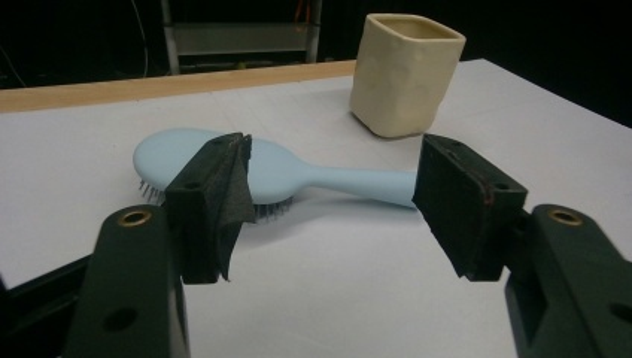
Input: the surface at (267, 234) vs the surface at (222, 121), which is further away
Output: The surface at (222, 121)
Input: Taking the surface at (91, 200) as the reference, how far behind it is the surface at (54, 87) in depth? I need it in inches.
Output: 6.0 in
Input: What's the distance to the surface at (409, 269) from the camera position? I need it in inches.
Output: 9.0 in
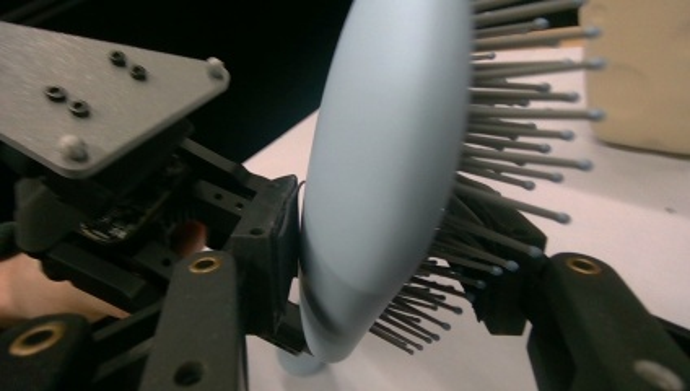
Input: the surface at (588, 336) vs the surface at (661, 276), which is further away
Output: The surface at (661, 276)
Input: Taking the surface at (225, 302) as the reference, how far behind it is the surface at (83, 284) in depth? I need it in inches.
Output: 2.4 in
Input: What's the distance to the surface at (274, 263) from the camera position? I need it in inches.
Output: 2.9 in
